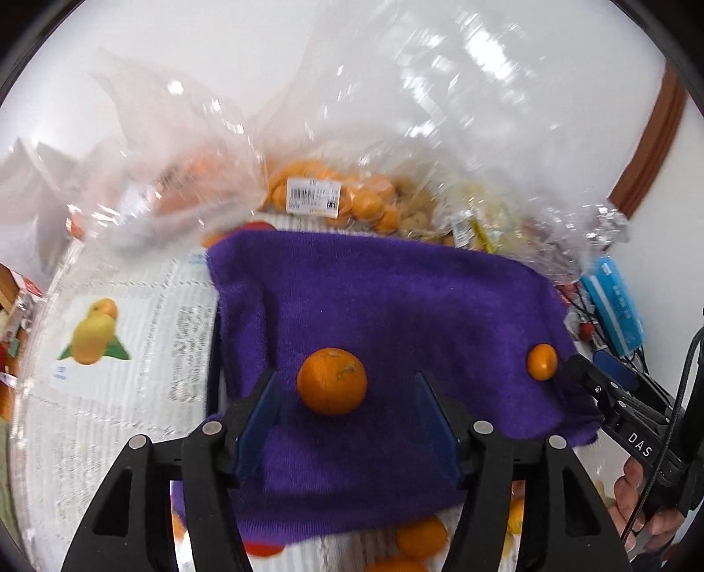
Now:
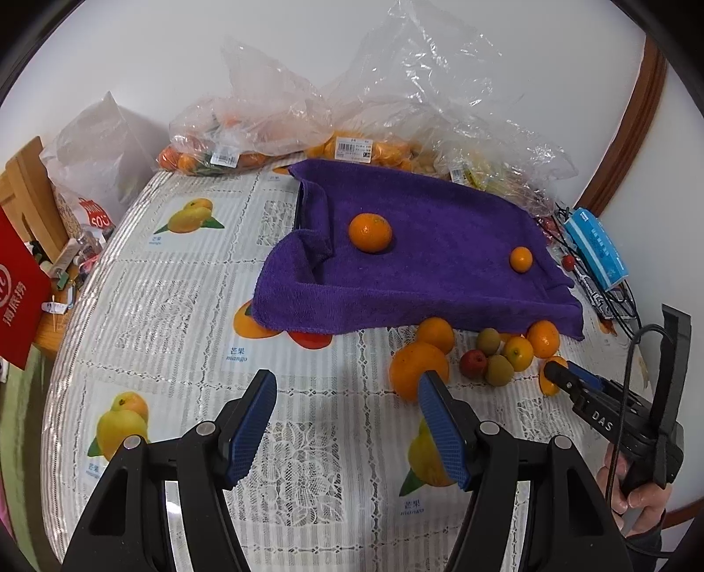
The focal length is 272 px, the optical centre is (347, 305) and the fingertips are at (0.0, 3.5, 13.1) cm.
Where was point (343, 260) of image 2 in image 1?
[292, 427]
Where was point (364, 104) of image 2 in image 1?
[319, 138]
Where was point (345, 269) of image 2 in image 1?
[295, 445]
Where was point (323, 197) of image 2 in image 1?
[257, 312]
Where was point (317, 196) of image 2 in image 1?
[247, 313]
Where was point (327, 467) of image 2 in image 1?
out of view
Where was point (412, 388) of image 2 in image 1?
out of view
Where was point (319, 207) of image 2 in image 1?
[250, 333]
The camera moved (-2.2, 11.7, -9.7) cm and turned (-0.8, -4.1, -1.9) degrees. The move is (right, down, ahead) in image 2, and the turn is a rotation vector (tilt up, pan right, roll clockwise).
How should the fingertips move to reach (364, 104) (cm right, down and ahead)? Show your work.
Same point in image 1: (319, 138)
Lens distortion: too large to triangulate
Depth by eye ≈ 22.6 cm
Right of the camera ≈ 1.9 cm
Down from the camera ≈ -21.0 cm
From the fingertips = (right, down, depth) − fingertips = (1.9, -21.0, 22.6) − (0.0, 3.5, 13.1) = (1.9, -24.5, 9.5) cm
Between the fingers? no
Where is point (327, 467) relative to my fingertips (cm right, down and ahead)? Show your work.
Same point in image 1: out of view, so can't triangulate
Depth by eye ≈ 15.7 cm
Right of the camera ≈ -1.3 cm
Down from the camera ≈ 10.7 cm
From the fingertips = (right, down, depth) − fingertips = (-1.3, 10.7, 15.7) − (0.0, 3.5, 13.1) = (-1.3, 7.2, 2.6) cm
Between the fingers? no
